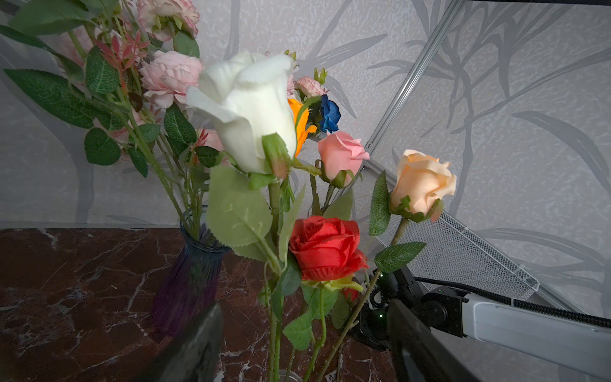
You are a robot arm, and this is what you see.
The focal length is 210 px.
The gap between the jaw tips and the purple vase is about 33cm.
